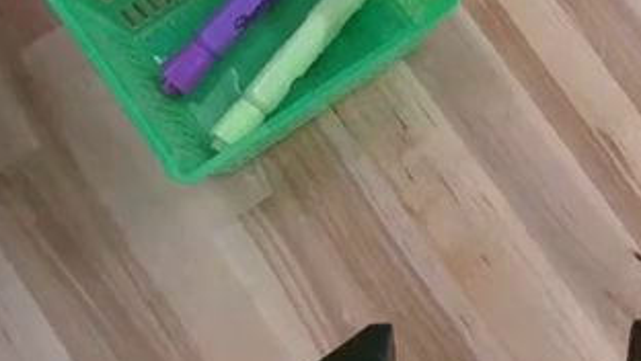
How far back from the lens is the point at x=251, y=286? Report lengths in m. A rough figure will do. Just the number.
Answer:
0.34
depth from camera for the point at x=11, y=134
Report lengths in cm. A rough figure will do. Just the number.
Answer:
38
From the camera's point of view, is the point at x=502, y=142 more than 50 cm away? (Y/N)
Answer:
N.
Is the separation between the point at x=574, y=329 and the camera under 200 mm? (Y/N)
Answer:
N.
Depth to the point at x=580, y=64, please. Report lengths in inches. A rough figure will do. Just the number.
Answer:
13
